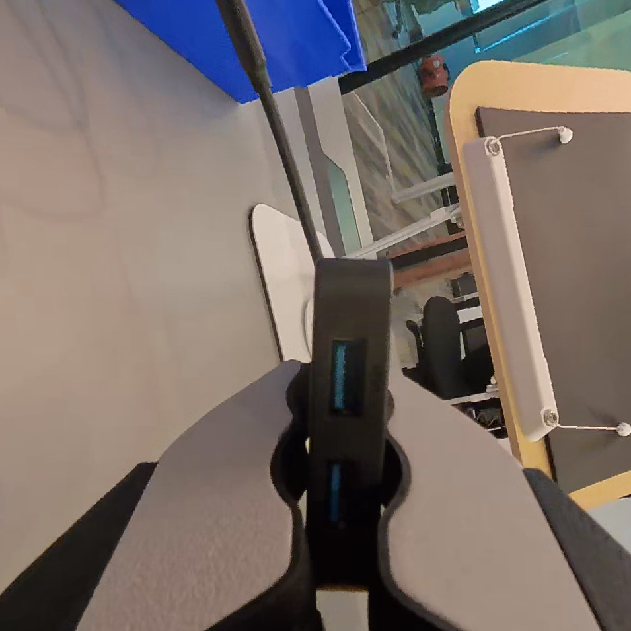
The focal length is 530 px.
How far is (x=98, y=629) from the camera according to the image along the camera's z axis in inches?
2.40

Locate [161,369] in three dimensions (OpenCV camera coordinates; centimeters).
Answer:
(-8.0, 3.2, 28.0)

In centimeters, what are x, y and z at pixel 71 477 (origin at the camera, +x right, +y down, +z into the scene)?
(-9.8, 6.8, 21.1)

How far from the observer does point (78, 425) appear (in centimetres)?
22.3

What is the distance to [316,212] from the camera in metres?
0.572

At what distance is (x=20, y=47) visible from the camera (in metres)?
0.269

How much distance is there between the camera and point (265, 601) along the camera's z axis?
64 mm

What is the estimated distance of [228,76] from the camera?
429 millimetres

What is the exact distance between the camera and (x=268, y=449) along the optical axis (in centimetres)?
9.3

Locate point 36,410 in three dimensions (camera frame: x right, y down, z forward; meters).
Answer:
(-0.108, 0.040, 0.208)

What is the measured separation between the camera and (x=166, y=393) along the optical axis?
10.98 inches

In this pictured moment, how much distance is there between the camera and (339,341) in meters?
0.089
